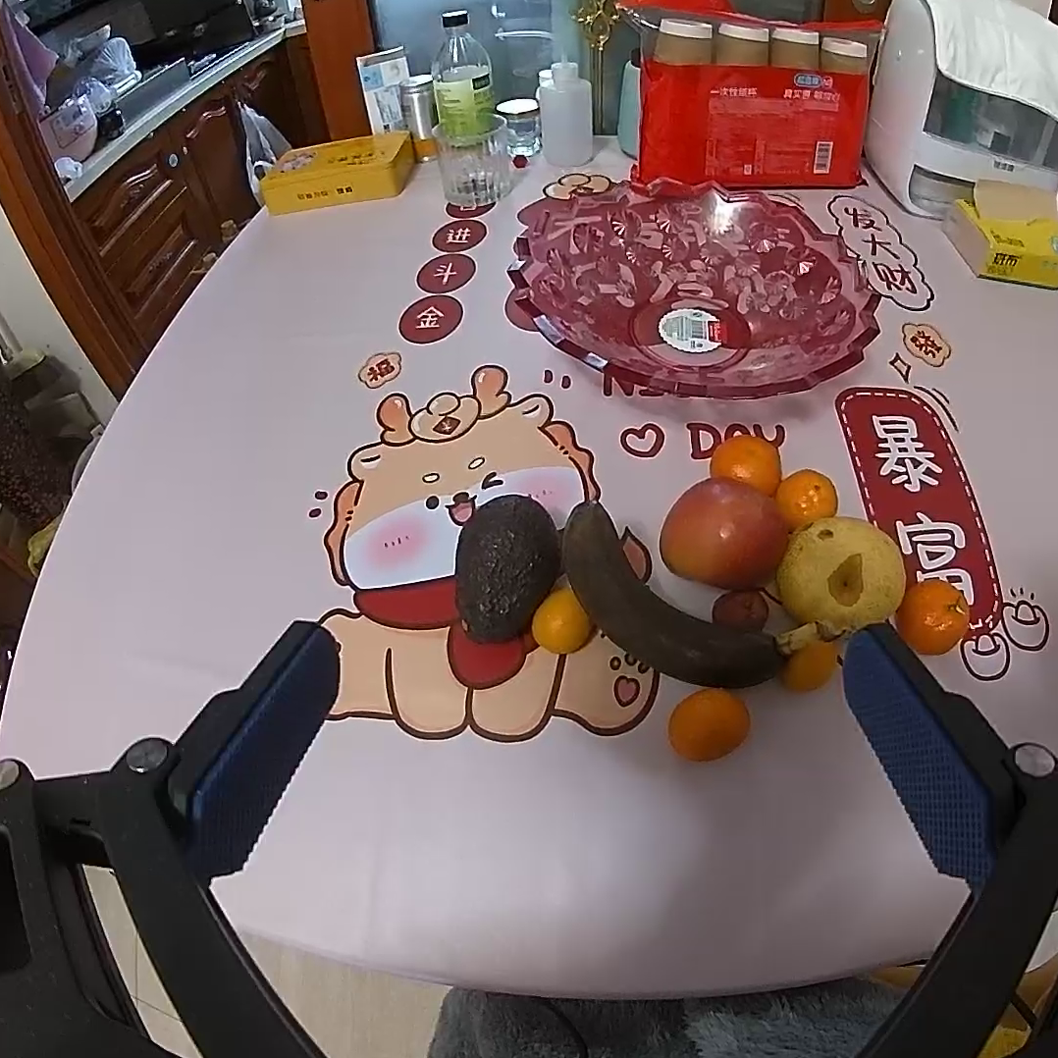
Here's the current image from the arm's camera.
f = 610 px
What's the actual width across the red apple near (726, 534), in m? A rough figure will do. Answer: 0.06 m
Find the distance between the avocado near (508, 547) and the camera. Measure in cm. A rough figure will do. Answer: 31 cm
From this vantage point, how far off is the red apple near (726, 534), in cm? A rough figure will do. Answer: 30 cm
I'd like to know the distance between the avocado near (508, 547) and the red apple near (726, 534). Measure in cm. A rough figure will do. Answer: 11 cm
